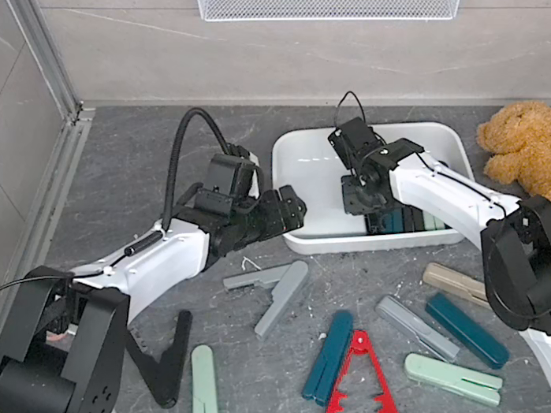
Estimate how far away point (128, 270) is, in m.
0.539
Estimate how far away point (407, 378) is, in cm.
86.3
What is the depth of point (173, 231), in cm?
64.0
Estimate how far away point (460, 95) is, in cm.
125.8
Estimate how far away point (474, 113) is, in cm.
122.1
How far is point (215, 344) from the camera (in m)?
0.903
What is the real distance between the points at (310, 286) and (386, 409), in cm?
22.8
